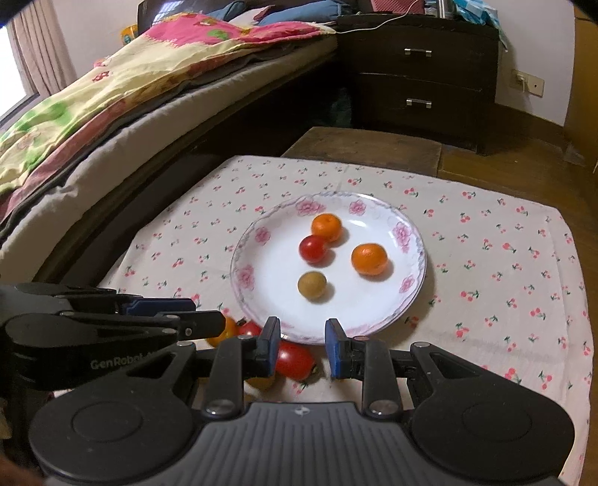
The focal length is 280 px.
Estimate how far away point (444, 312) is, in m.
0.23
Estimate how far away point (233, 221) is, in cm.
36.7
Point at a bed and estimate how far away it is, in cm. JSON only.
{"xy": [112, 112], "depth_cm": 30.7}
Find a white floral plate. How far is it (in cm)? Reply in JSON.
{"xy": [374, 322], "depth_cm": 21.5}
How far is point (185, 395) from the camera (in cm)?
6.8
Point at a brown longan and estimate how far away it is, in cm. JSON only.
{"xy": [311, 285], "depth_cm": 24.6}
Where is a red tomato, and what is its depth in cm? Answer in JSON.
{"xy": [313, 249], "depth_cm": 27.5}
